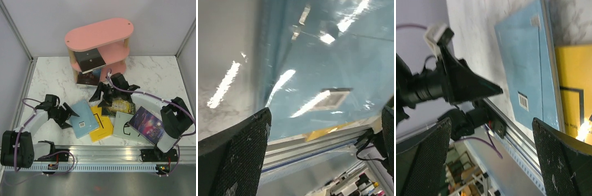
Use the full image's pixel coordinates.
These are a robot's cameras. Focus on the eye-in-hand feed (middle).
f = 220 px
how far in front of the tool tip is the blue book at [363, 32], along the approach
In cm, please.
3.3 cm

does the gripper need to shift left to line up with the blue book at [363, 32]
no

